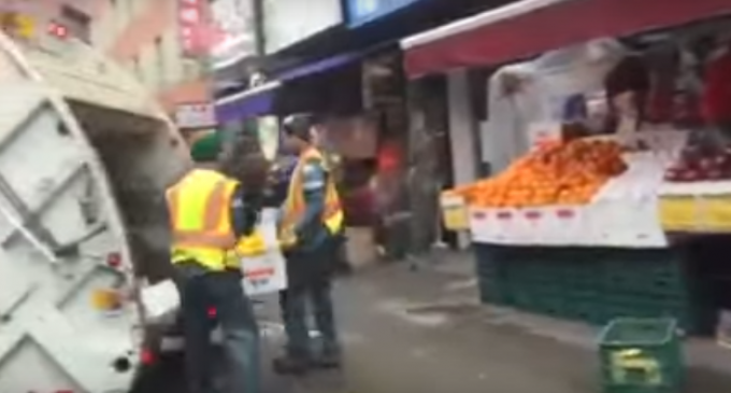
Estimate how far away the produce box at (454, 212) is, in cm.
1160.9
